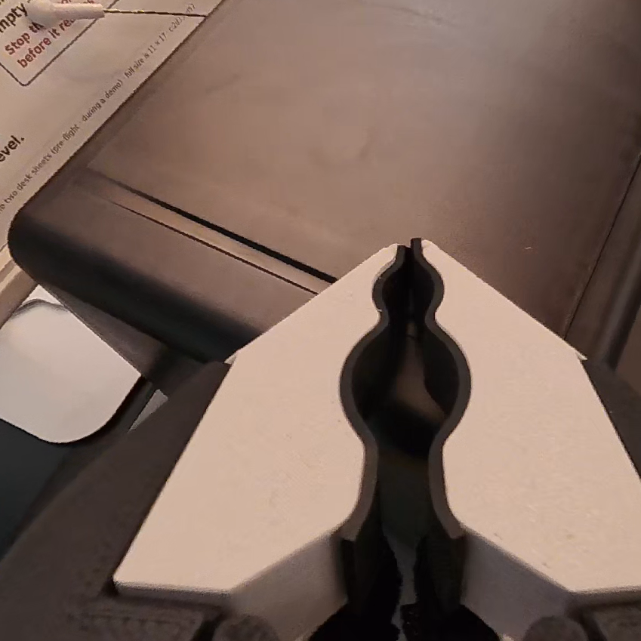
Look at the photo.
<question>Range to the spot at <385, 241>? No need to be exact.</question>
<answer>16 cm</answer>
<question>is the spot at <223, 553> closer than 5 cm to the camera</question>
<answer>nope</answer>
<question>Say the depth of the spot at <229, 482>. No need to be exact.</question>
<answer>8 cm</answer>
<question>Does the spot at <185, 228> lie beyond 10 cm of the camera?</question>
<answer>yep</answer>
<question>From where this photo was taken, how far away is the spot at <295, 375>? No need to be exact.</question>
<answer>10 cm</answer>
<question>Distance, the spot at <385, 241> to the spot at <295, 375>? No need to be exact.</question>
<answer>7 cm</answer>
